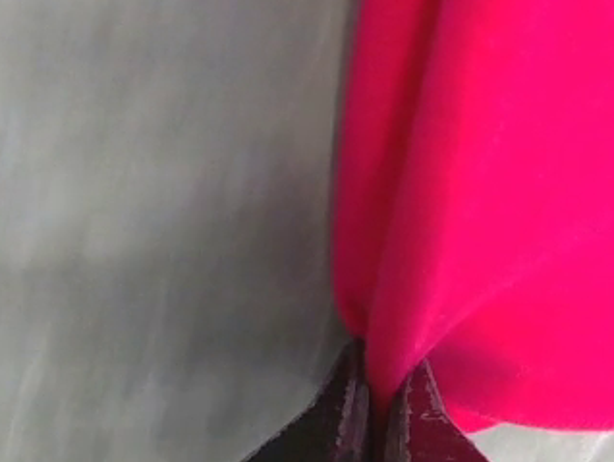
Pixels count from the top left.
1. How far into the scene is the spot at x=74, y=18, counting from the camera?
4.3 inches
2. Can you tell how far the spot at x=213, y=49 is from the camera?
4.6 inches
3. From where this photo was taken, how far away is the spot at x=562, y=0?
5.0 inches
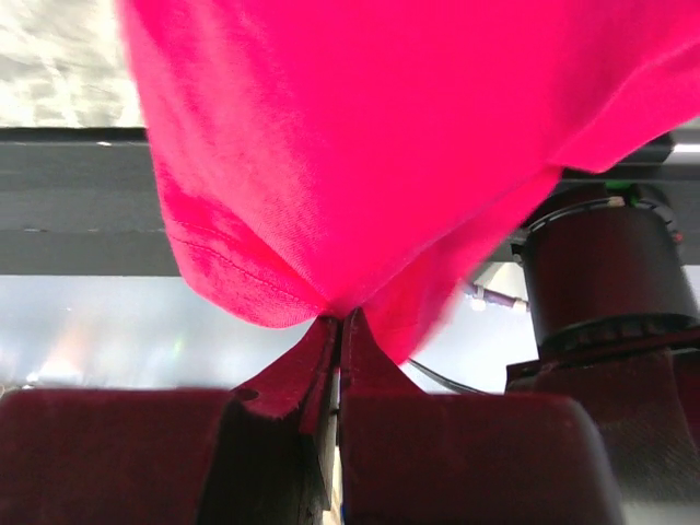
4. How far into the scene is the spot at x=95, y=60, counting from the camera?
5.9 inches
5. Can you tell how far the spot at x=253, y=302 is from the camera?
5.8 inches
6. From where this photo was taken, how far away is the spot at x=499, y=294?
11.5 inches
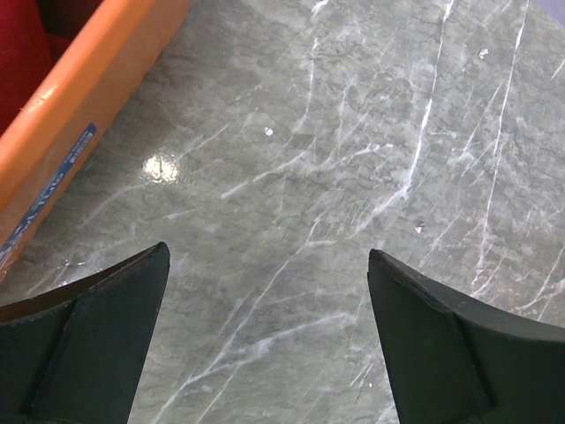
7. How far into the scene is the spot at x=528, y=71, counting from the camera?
15.0 inches
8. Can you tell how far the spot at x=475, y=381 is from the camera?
2.6 inches
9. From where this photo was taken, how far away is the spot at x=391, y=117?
12.8 inches
